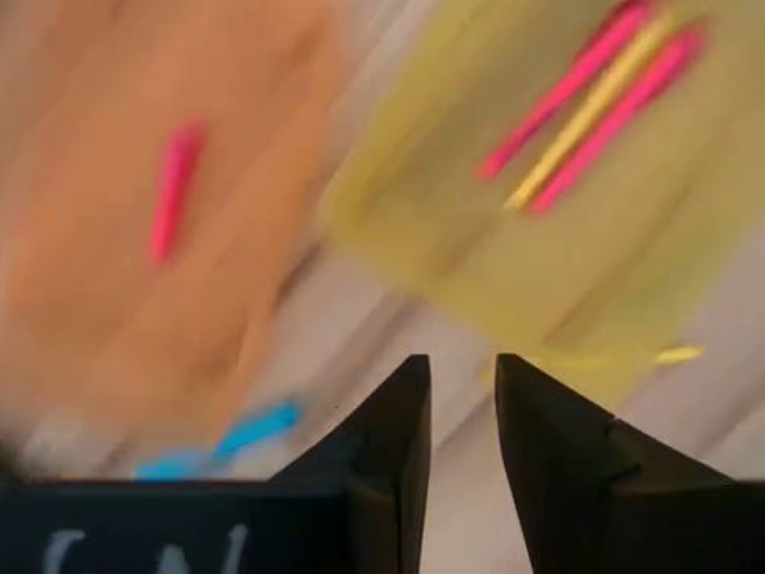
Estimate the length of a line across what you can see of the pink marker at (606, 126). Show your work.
Physical size ≈ 14.0 cm
Edge pixels: (529, 206), (701, 31)
Size in pixels = √((701 - 529)² + (206 - 31)²) = 245 px
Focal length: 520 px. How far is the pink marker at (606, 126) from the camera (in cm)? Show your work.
Distance = focal length × physical size / size in pixels = 520 × 14.0 / 245 = 29.7 cm
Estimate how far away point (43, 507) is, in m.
0.04
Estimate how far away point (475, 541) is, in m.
0.36
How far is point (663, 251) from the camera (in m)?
0.32
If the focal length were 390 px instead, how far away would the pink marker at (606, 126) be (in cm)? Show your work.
Distance = focal length × physical size / size in pixels = 390 × 14.0 / 245 = 22.3 cm
